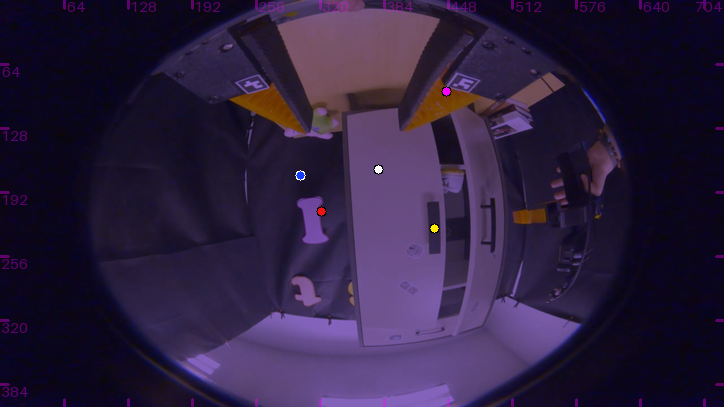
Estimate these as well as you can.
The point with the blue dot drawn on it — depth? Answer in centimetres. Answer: 108.4 centimetres.
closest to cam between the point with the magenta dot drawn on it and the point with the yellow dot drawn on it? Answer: The point with the magenta dot drawn on it.
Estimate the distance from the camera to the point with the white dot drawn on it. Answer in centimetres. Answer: 48.4 centimetres.
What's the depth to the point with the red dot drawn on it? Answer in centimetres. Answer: 107.6 centimetres.
